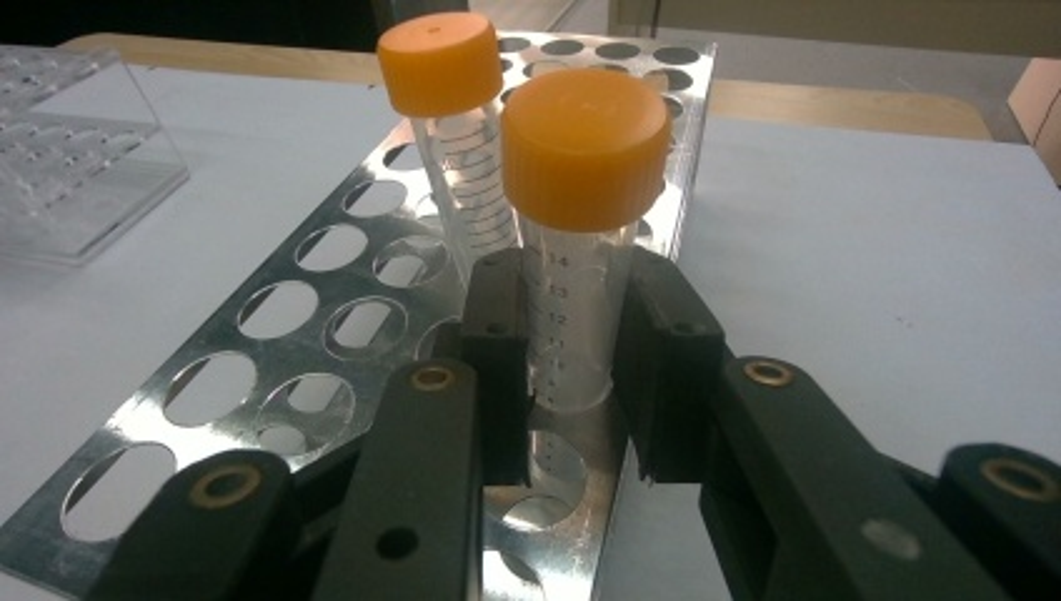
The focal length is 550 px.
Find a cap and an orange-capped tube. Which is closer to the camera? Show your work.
Cap: at (436, 51), depth: about 8.7 cm
Orange-capped tube: at (584, 118), depth: about 6.0 cm
Comparison: 6.0 < 8.7
Answer: orange-capped tube
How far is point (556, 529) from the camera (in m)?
0.087
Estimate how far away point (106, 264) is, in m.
0.263
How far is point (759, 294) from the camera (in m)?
0.226
